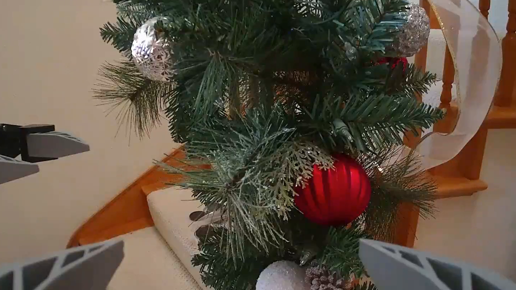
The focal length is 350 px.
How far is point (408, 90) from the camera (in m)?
0.344
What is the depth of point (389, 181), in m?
0.379
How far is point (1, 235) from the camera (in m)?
1.431
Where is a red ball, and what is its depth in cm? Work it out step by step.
Position in the image: (335, 194)
Opposite edges: (312, 221), (360, 164)
Size in the image = √((360 − 312)² + (221 − 164)²) = 75 px
Real size ≈ 7.1 cm
Depth = focal length × real size / size in the image = 350 × 7.1 / 75 = 33.1 cm
